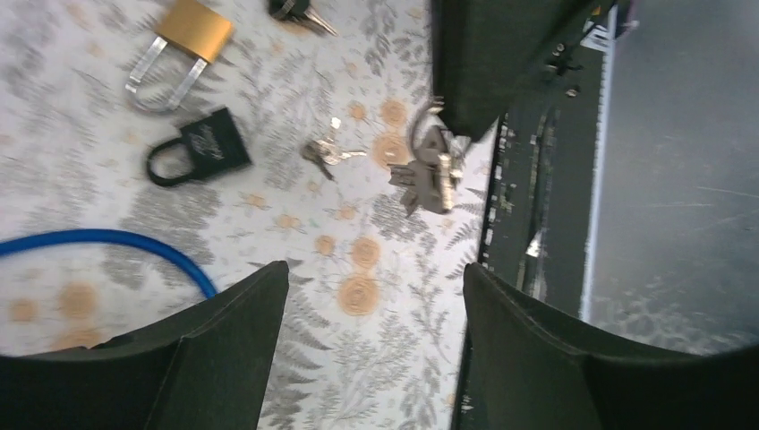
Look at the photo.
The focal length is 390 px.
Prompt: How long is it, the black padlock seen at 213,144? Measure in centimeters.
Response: roughly 8.8 cm

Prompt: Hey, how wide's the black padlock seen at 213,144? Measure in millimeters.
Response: roughly 50 mm

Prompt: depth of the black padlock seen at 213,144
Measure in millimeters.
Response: roughly 333 mm

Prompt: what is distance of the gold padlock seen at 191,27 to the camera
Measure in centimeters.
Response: roughly 35.3 cm

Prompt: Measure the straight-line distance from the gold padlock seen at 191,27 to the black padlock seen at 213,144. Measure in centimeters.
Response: roughly 11.9 cm

